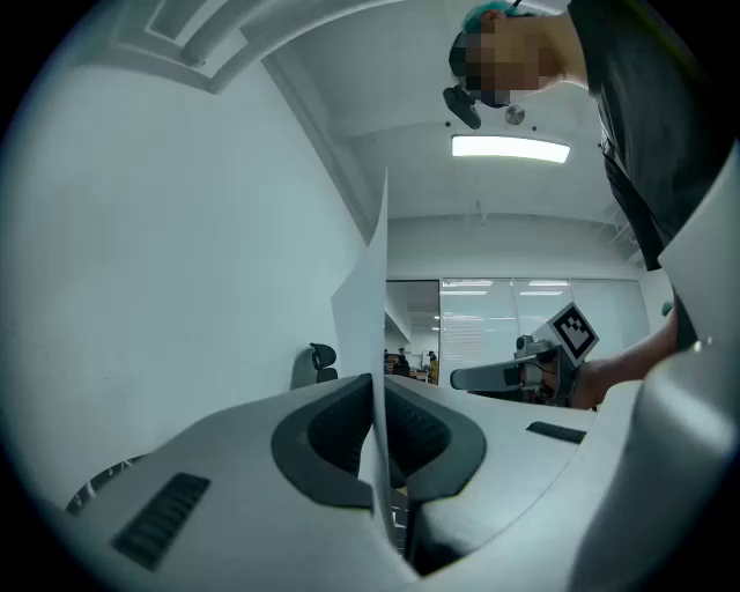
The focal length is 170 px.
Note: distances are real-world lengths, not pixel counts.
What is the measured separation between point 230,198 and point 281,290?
1.886 feet

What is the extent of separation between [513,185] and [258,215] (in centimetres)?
311.2

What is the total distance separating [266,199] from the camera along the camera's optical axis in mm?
840

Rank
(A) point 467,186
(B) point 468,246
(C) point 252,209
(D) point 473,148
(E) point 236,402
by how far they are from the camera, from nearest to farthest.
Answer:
(E) point 236,402 → (C) point 252,209 → (D) point 473,148 → (A) point 467,186 → (B) point 468,246

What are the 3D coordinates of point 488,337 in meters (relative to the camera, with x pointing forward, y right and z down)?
(2.164, 1.682, 0.614)

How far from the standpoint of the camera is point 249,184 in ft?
2.345

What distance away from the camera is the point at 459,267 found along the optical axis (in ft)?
8.252

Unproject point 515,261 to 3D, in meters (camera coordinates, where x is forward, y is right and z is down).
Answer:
(2.231, 2.254, -0.500)

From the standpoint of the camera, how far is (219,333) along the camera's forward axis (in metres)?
0.609

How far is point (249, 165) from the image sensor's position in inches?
27.16

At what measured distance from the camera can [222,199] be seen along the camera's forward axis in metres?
0.593

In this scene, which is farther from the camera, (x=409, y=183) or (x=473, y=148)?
(x=409, y=183)

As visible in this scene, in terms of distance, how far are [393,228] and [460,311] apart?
1.839 m

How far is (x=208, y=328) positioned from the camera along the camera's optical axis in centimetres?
56.5

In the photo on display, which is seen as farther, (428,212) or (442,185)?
(428,212)

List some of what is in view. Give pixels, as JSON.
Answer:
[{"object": "paper", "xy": [376, 337]}]

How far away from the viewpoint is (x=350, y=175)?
7.193 ft

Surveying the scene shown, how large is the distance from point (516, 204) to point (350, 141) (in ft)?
8.675
